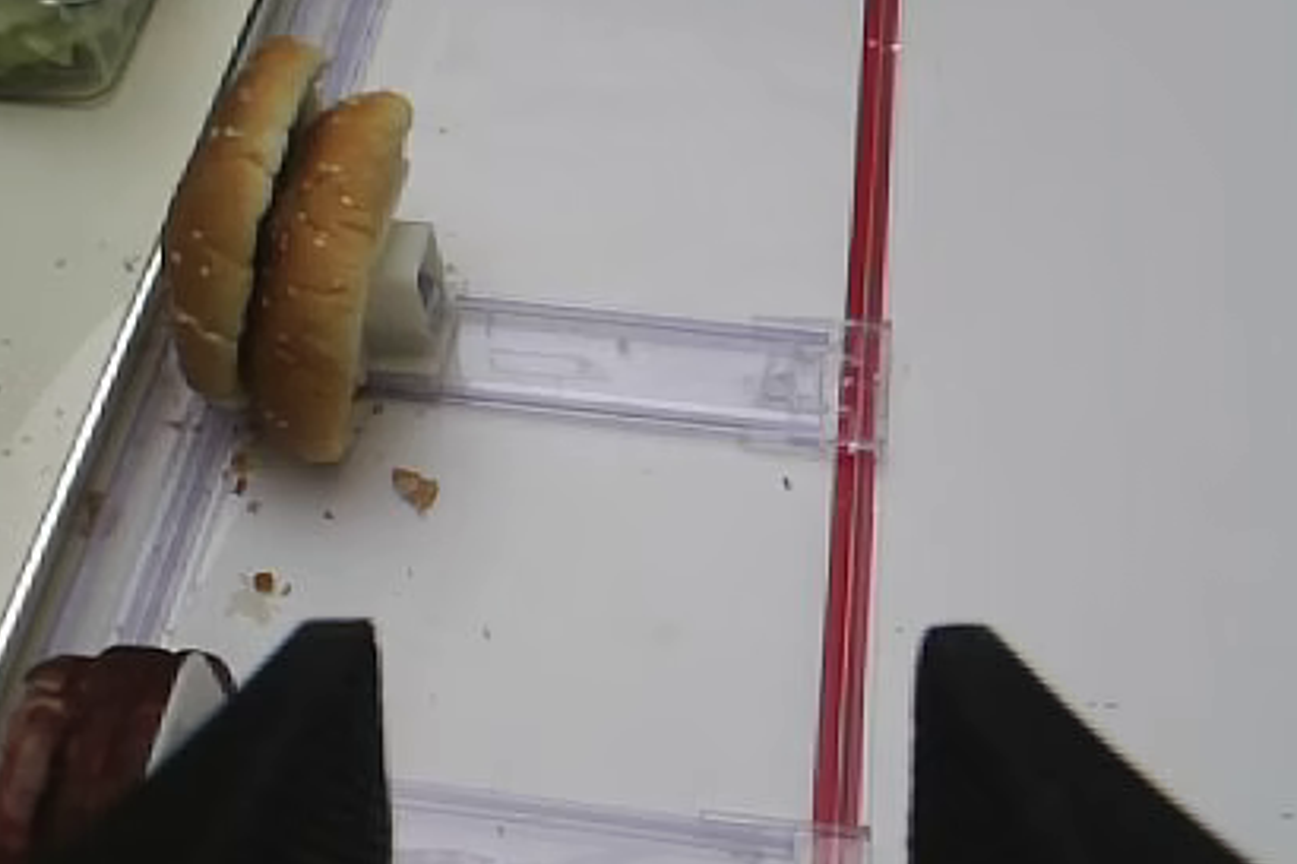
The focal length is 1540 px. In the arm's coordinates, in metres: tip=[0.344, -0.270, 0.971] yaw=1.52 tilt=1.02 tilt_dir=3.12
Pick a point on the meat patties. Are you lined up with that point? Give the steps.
Meat patties: pixel (77, 761)
Spot straight below the gripper: below the image
Gap right in the image ≈ -0.110 m
Gap up in the image ≈ 0.050 m
Image right, in the arm's axes = (cos(yaw), sin(yaw)) = (cos(1.52), sin(1.52)) = (0.051, 0.999)
Image up, in the arm's axes = (-sin(yaw), cos(yaw)) = (-0.999, 0.051)
Move = gap right × image right + gap up × image up = -0.110 × (0.051, 0.999) + 0.050 × (-0.999, 0.051) = (-0.056, -0.107) m
Target = tip + move = (0.344, -0.270) + (-0.056, -0.107) = (0.288, -0.377) m
Distance to move = √((-0.056)² + (-0.107)²) = 0.121 m
Lined up (within 0.02 m)? 0.121 ≥ 0.02, so no
